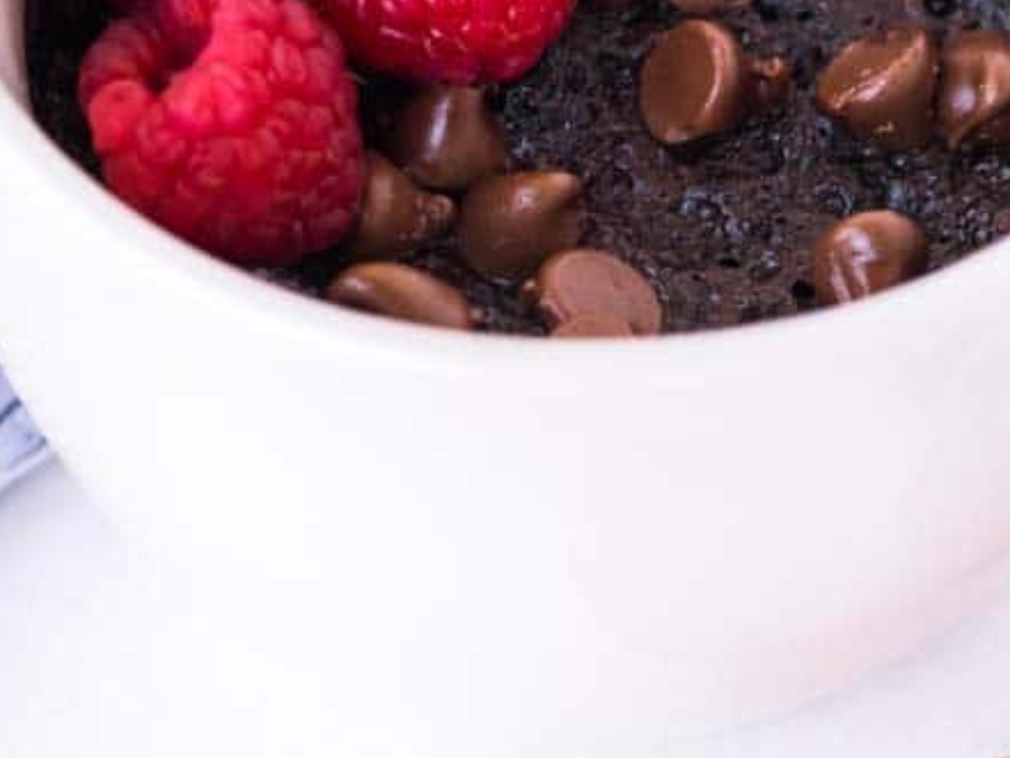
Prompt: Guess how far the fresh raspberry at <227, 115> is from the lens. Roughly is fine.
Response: 30 cm

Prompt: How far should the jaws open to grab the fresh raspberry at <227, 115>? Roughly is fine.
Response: 2 cm

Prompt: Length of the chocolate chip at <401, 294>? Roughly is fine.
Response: 1 cm

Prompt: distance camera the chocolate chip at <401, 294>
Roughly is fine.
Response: 30 cm

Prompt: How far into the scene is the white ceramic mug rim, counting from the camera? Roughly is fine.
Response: 28 cm

